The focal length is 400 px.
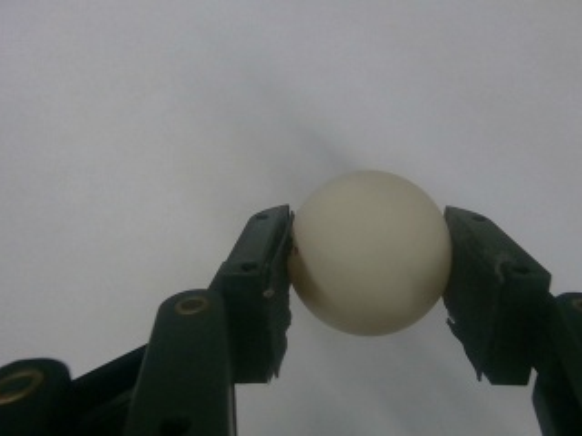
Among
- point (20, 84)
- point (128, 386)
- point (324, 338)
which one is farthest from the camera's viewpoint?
point (20, 84)

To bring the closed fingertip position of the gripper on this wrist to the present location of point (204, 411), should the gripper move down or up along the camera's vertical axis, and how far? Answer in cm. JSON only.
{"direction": "down", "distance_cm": 1.8}

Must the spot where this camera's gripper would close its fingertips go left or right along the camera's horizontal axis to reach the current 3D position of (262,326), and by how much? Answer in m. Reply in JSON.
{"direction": "left", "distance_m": 0.024}

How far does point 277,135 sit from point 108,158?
0.096 m

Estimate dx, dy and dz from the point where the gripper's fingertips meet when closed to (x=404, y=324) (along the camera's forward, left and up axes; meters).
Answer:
(-0.022, -0.007, -0.018)

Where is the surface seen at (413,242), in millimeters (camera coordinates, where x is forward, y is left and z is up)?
(87, -28, -5)

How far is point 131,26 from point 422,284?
25.7 centimetres

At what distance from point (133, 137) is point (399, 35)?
0.184 metres

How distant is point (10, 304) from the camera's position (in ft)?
0.682

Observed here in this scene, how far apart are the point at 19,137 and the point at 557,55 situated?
13.78 inches

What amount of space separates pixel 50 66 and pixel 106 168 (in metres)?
0.078

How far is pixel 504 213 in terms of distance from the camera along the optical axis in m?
0.226

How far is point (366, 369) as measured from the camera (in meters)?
0.200

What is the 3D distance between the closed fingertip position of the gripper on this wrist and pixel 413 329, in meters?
0.118

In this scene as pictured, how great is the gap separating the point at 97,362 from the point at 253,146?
0.138 m

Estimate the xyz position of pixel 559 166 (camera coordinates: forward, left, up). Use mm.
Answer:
(237, -171, 33)

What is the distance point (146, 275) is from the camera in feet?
0.699

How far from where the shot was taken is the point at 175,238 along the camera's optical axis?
21.9 centimetres

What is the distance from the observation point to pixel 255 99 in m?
0.246

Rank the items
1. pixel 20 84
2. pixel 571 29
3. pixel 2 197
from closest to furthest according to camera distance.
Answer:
pixel 2 197 < pixel 20 84 < pixel 571 29

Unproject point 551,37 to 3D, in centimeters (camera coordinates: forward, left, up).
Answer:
(26.8, -18.9, 13.2)

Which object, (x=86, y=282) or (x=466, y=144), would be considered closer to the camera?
(x=86, y=282)

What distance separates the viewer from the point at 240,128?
0.787 ft

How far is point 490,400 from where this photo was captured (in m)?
0.195

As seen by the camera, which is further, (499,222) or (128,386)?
(499,222)

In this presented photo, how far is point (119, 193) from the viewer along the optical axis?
0.743ft

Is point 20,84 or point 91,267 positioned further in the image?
point 20,84
